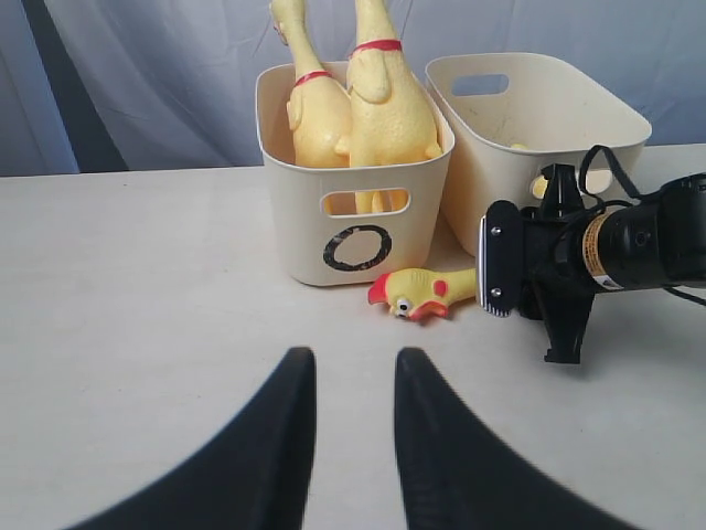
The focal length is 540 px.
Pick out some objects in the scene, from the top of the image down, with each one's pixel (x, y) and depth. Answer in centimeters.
yellow rubber chicken: [318, 106], 56.7 cm
beige plastic bin: [548, 112], 68.8 cm
yellow rubber chicken: [393, 119], 49.8 cm
beige plastic bin: [316, 247], 50.4 cm
yellow rubber chicken: [413, 294], 49.5 cm

